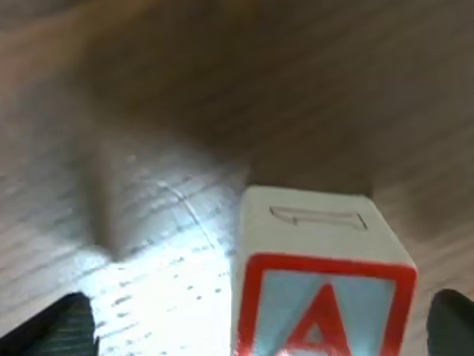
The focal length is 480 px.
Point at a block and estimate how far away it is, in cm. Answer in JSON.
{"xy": [325, 274], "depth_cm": 7.9}
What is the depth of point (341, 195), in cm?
10.6
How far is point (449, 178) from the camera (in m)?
0.11
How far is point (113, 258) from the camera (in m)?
0.11
